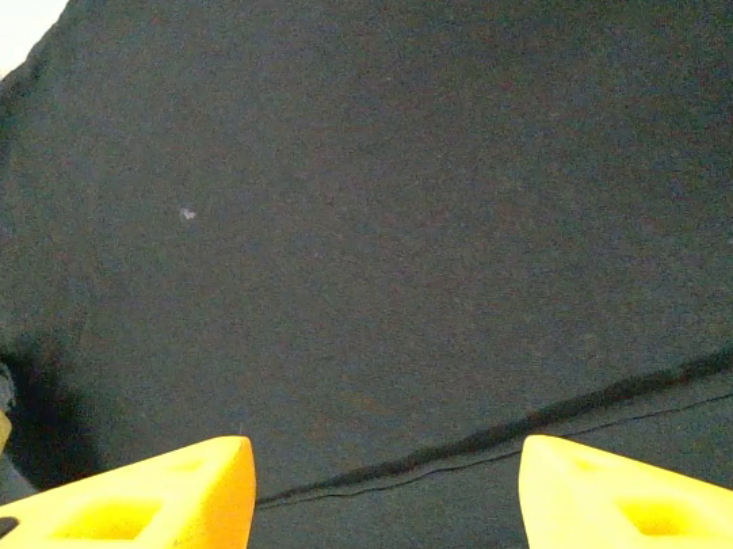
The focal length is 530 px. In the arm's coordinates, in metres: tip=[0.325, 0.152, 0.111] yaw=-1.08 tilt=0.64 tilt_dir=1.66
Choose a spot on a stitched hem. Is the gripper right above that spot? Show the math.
Stitched hem: at (556, 415)
Spot straight below the gripper: (553, 317)
Error right in the picture ≈ 0.003 m
Error up in the picture ≈ -0.035 m
Picture right, in the arm's axes = (cos(yaw), sin(yaw)) = (cos(-1.08), sin(-1.08)) = (0.471, -0.882)
Picture up, in the arm's axes = (-sin(yaw), cos(yaw)) = (0.882, 0.471)
Move = error right × picture right + error up × picture up = 0.003 × (0.471, -0.882) + (-0.035) × (0.882, 0.471) = (-0.029, -0.019) m
New position = tip + move = (0.325, 0.152) + (-0.029, -0.019) = (0.296, 0.133) m
Length of the move = √((-0.029)² + (-0.019)²) = 0.035 m
Lined up (within 0.02 m)? 0.035 ≥ 0.02, so no
